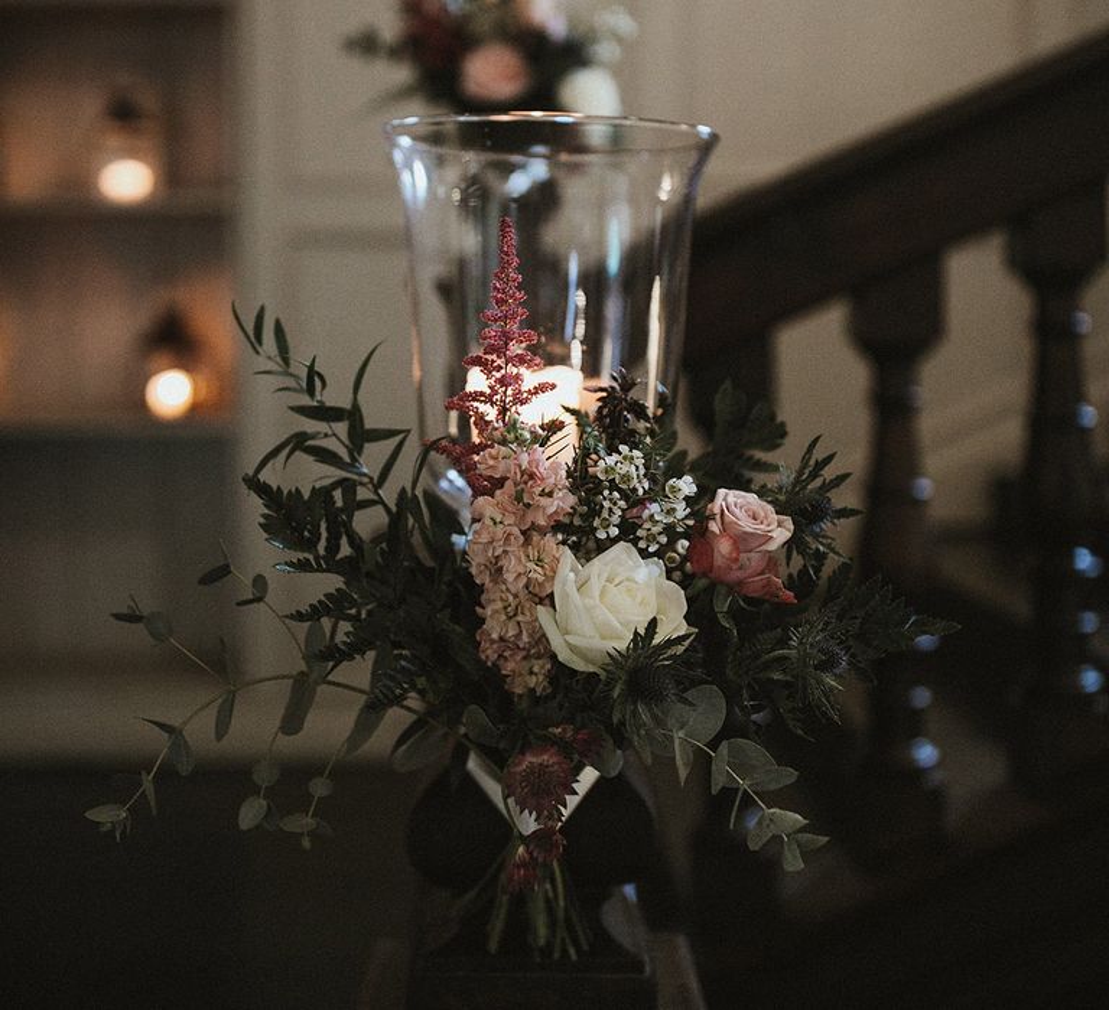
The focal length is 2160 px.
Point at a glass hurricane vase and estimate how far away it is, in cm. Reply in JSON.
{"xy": [562, 240], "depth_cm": 138.9}
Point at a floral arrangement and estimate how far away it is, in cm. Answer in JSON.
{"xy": [549, 606], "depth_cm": 120.6}
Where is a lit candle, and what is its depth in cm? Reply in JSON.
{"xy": [549, 403], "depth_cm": 126.4}
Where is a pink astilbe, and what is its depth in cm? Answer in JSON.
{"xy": [498, 365], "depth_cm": 121.6}
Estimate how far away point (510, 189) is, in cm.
136.3
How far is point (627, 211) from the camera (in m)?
1.379
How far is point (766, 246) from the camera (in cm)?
180.3
